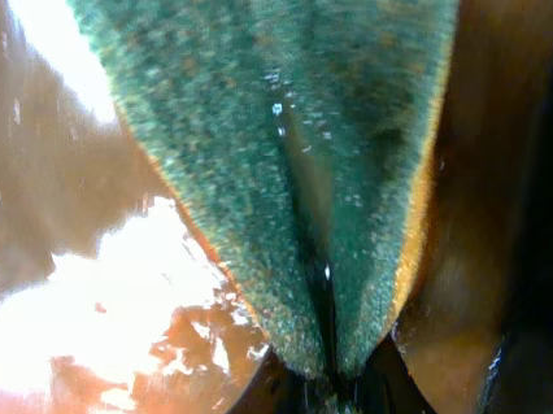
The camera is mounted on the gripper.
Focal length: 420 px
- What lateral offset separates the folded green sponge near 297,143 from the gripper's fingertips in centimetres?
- left: 0.7 cm
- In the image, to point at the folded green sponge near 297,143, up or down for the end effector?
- up
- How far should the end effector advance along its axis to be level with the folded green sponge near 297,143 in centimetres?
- 1.2 cm
